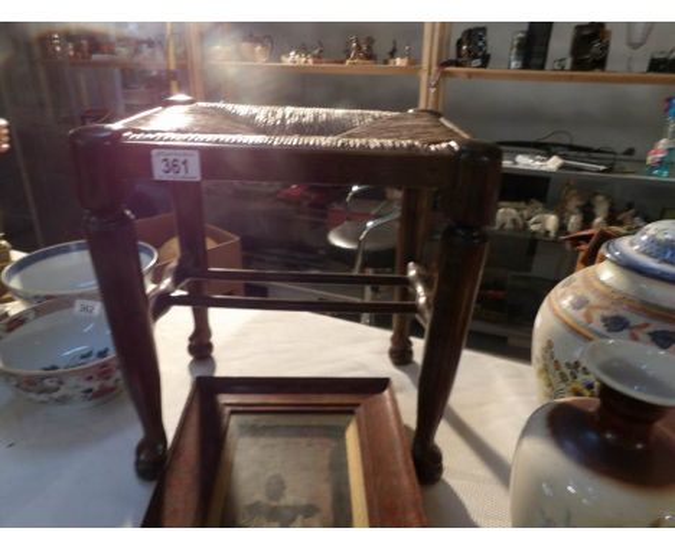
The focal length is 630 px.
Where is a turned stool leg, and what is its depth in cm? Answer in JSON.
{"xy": [120, 284], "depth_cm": 62.9}
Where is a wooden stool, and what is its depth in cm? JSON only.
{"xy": [293, 160], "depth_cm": 58.8}
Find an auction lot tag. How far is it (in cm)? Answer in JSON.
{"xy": [176, 165], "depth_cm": 58.9}
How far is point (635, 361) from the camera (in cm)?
53.3
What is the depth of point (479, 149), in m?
0.583
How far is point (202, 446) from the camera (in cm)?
69.9
